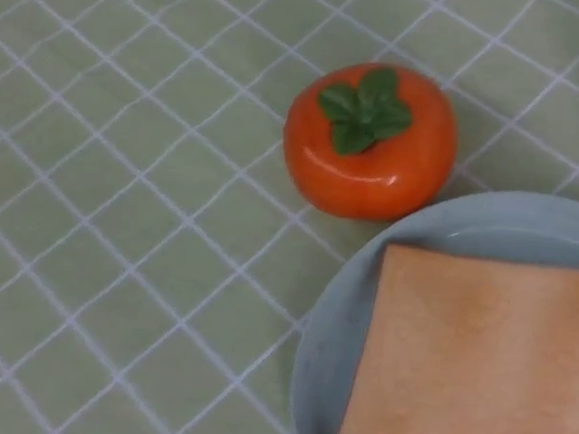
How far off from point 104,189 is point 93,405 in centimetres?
13.8

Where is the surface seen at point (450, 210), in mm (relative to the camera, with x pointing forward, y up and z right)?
(432, 3, 80)

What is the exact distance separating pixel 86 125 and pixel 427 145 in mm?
241

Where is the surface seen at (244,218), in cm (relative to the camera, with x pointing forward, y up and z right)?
(49.0, -0.1, -2.5)

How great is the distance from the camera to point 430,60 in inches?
20.36

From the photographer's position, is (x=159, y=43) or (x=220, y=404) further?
(x=159, y=43)

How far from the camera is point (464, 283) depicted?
1.326 ft

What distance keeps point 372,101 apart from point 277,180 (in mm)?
87

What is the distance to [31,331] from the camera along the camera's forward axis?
1.596ft

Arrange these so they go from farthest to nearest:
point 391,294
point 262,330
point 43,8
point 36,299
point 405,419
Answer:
1. point 43,8
2. point 36,299
3. point 262,330
4. point 391,294
5. point 405,419

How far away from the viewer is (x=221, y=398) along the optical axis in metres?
0.432

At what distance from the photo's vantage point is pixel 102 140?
555 millimetres

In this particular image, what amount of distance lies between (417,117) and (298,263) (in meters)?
0.100

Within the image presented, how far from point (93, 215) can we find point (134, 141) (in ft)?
0.180

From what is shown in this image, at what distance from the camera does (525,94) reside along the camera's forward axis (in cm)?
48.4

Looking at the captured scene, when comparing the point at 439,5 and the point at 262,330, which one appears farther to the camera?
the point at 439,5

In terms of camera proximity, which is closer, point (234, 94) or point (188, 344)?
point (188, 344)

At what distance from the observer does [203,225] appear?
1.625 feet

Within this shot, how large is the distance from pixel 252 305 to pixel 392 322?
8.5cm

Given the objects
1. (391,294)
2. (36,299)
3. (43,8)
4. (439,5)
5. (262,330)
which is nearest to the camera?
(391,294)

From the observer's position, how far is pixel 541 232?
0.414 m

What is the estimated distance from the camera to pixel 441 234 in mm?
433

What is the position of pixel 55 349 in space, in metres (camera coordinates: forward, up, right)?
(0.476, -0.071, -0.124)
